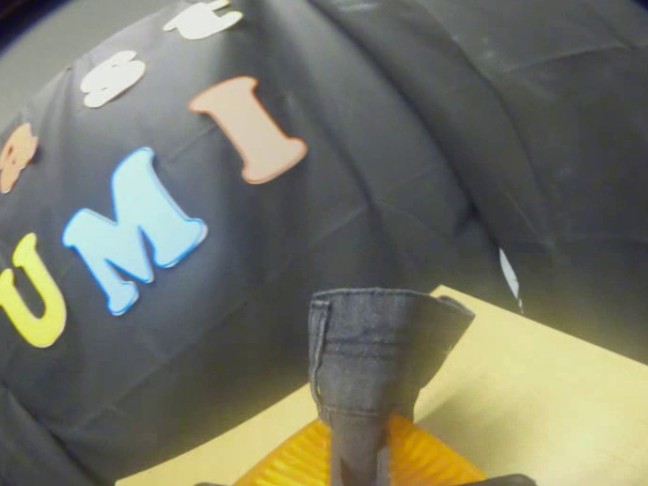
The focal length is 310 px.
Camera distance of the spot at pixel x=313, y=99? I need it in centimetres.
68.4 centimetres
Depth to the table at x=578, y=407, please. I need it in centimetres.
18.2 centimetres
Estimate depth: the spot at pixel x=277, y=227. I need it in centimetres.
68.1 centimetres
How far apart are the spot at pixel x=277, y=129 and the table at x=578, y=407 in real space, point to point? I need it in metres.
0.801 metres
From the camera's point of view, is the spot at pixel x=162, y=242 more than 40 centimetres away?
yes
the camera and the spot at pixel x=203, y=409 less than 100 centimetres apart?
yes
